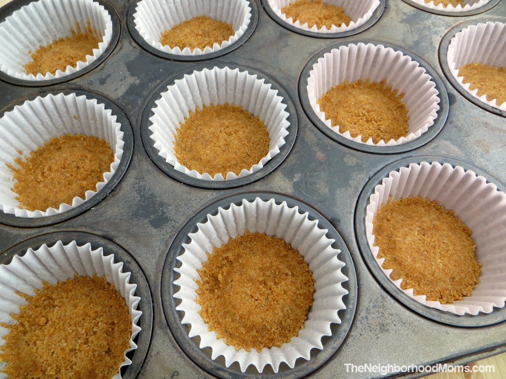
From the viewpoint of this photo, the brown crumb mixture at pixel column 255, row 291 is 17.3 centimetres away.
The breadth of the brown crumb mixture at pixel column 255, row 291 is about 4.7 centimetres.
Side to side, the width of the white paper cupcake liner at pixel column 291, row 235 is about 6.8 centimetres.
